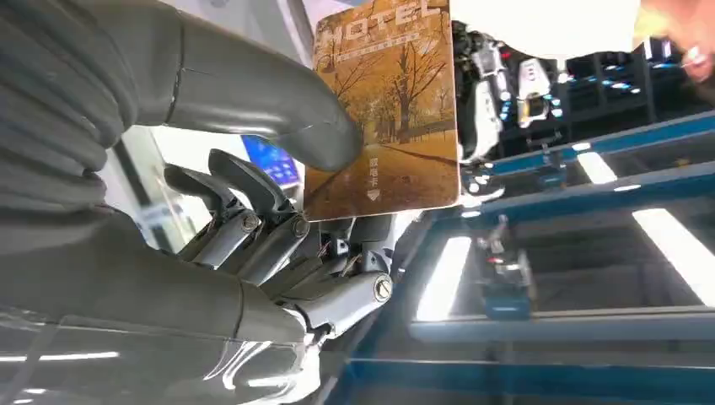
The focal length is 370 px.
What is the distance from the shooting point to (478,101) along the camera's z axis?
5.952ft

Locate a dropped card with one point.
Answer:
[386, 110]
